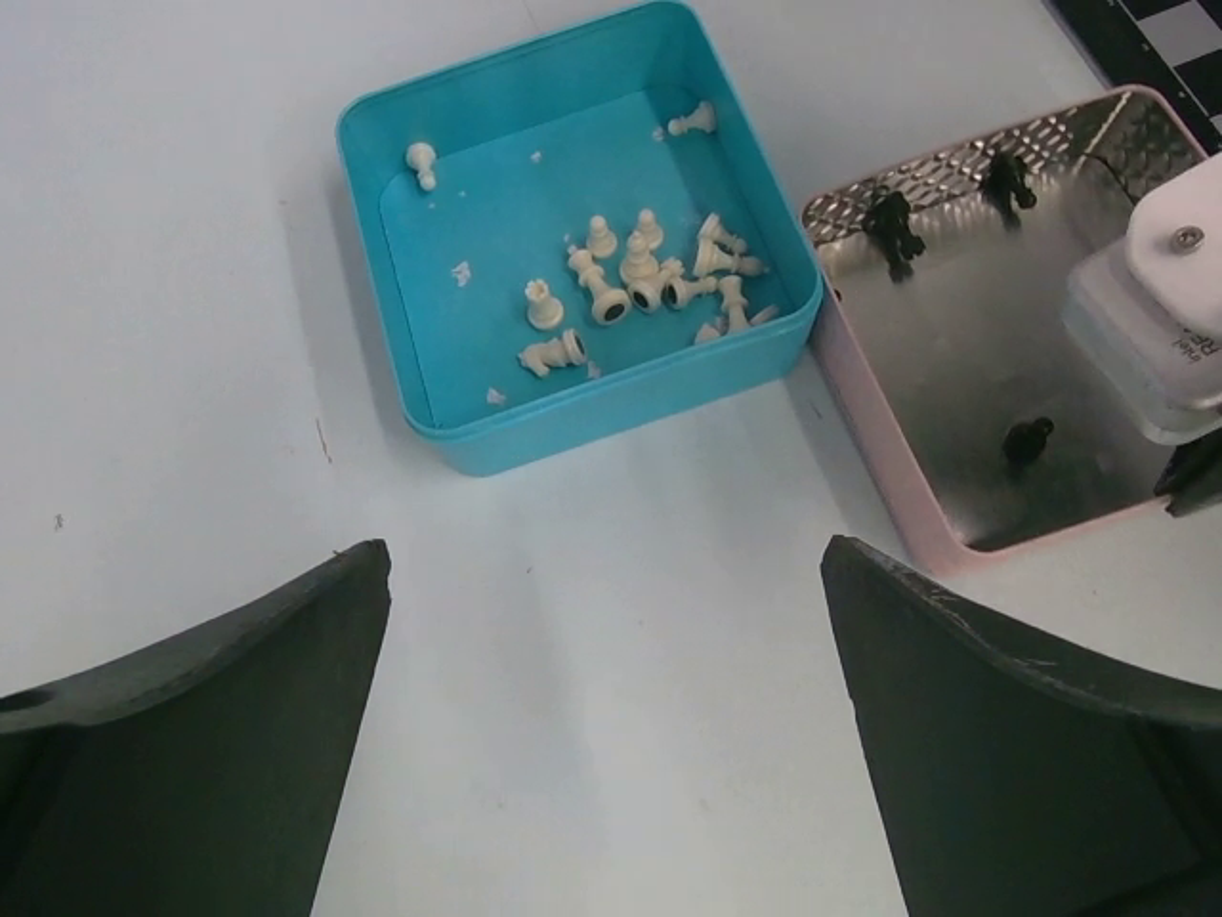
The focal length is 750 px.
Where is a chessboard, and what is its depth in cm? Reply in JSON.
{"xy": [1159, 46], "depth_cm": 36.7}
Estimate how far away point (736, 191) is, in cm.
37.9
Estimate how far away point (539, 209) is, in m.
0.390
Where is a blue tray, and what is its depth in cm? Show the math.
Position in the image: (541, 128)
Endpoints: (514, 49), (638, 422)
Span in pixels = sqrt((638 - 514)^2 + (422 - 49)^2) = 393 px
Physical span ≈ 19.5 cm
Distance = focal length * physical span / span in pixels = 750 * 19.5 / 393 = 37.2 cm
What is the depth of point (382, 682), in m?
0.327
